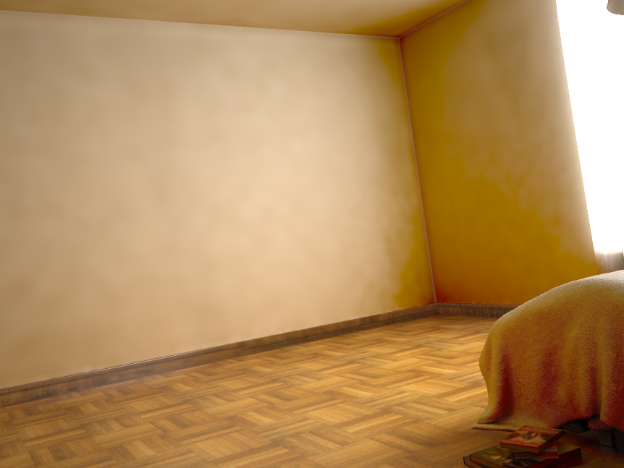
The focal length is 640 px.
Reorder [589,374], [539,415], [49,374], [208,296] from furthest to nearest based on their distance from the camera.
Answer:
[208,296] > [49,374] > [539,415] > [589,374]

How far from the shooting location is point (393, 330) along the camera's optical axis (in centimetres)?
496

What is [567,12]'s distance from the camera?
160 inches

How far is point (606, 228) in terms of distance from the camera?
4003 millimetres

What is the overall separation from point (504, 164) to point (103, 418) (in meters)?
3.24

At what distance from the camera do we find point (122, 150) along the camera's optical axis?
14.2ft

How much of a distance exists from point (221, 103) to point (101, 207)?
119 centimetres

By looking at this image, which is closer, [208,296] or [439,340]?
[439,340]

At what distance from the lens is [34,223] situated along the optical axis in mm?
4030

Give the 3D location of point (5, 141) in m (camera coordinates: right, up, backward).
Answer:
(-1.94, 0.58, -3.98)

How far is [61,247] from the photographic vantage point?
4.11 metres

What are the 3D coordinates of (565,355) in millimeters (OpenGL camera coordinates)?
(825, -393, -2134)

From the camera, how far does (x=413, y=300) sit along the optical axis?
5.49m

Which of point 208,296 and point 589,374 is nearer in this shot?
point 589,374

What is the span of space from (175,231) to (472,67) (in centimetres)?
260

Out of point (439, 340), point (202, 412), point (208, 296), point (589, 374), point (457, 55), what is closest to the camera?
point (589, 374)

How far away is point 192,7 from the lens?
4.36 metres

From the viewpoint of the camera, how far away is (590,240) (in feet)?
13.9

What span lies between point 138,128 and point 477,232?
2.71 meters

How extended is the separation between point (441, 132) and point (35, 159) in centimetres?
315

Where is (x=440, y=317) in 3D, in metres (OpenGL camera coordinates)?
(1.07, -0.69, -5.40)

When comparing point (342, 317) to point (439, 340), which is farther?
point (342, 317)

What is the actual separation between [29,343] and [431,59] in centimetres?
373
